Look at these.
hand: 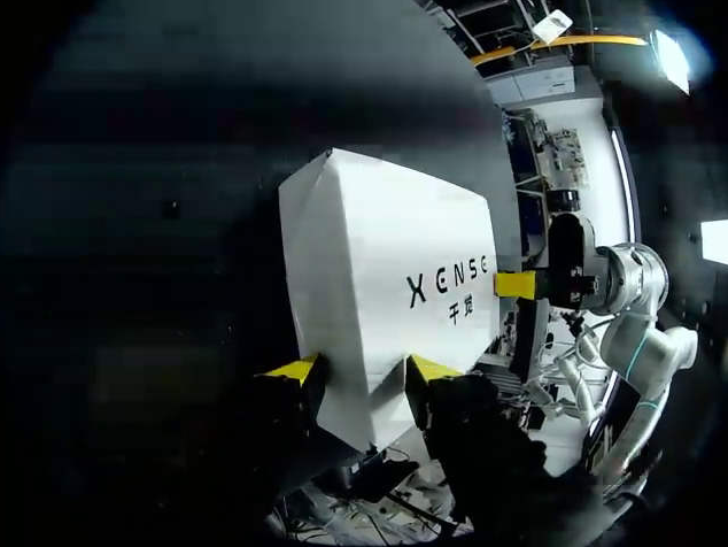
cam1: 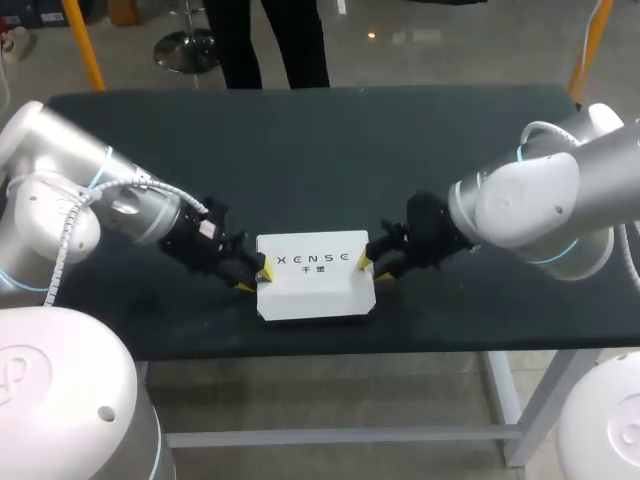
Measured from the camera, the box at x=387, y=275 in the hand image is 10 cm away.
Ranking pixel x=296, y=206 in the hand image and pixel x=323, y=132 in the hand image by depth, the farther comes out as pixel x=323, y=132 in the hand image.
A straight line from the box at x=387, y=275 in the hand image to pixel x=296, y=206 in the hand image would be 5 cm long.
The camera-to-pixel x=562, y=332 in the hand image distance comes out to 301 cm.
